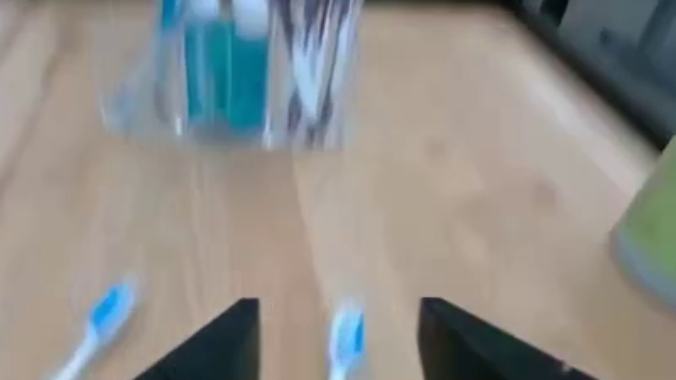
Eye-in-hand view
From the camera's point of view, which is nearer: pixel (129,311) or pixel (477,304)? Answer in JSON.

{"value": "pixel (129,311)"}

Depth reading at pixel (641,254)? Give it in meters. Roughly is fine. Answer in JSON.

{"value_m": 0.33}

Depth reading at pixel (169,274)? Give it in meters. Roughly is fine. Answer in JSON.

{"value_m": 0.29}

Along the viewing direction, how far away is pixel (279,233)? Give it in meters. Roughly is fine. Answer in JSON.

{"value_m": 0.33}

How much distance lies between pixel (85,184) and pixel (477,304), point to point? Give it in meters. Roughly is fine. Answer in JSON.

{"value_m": 0.25}

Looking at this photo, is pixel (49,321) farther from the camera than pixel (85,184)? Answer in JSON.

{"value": false}

